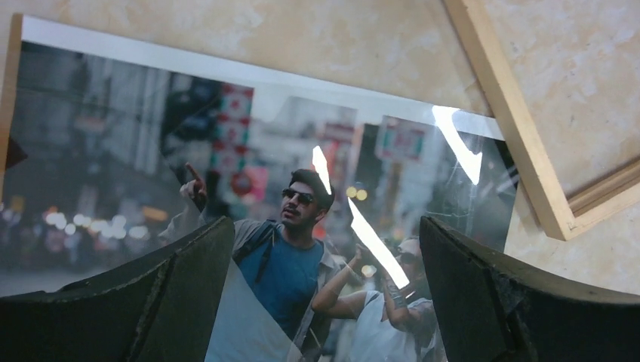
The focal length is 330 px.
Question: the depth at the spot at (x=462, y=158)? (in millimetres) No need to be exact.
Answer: ~271 millimetres.

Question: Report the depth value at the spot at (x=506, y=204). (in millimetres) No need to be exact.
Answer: ~278 millimetres.

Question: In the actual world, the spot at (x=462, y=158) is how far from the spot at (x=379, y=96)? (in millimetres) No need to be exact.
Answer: ~87 millimetres.

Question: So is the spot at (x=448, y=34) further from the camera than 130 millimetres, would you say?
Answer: Yes.

